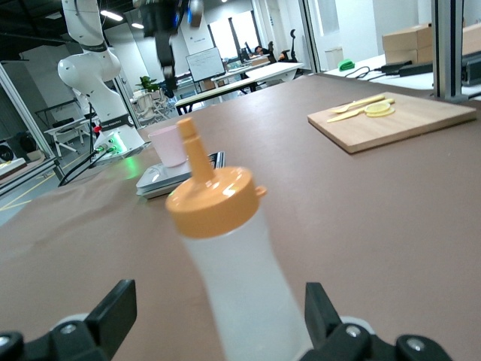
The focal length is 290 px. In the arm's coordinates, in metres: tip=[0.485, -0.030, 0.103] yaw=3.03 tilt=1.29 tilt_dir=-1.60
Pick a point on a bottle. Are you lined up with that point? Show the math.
Bottle: at (214, 208)
Spot straight below the gripper: (223, 287)
Error right in the picture ≈ 0.012 m (measured in the arm's xy plane; from this camera angle, the point appears left of the landing spot)
Error up in the picture ≈ 0.004 m
Picture right, in the arm's axes = (cos(yaw), sin(yaw)) = (cos(3.03), sin(3.03)) = (-0.994, 0.111)
Picture up, in the arm's axes = (-sin(yaw), cos(yaw)) = (-0.111, -0.994)
Move = error right · picture right + error up · picture up = 0.012 · (-0.994, 0.111) + 0.004 · (-0.111, -0.994) = (-0.012, -0.003) m
Target = tip + move = (0.485, -0.030) + (-0.012, -0.003) = (0.473, -0.033) m
Length of the move = √((-0.012)² + (-0.003)²) = 0.012 m
Lined up (within 0.02 m)? 0.012 < 0.02, so yes
